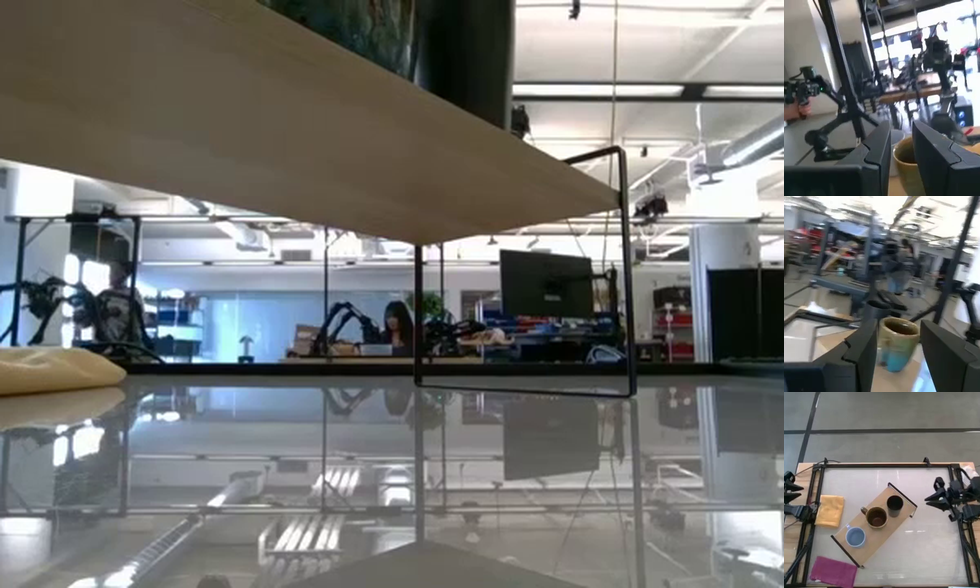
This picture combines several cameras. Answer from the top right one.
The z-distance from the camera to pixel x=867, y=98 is 2.103 m.
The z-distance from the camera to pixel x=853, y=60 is 5.185 m.
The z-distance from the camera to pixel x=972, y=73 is 4.672 m.
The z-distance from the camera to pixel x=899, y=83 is 2.004 m.
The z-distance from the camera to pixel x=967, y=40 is 4.728 m.
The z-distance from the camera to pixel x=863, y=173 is 0.034 m.
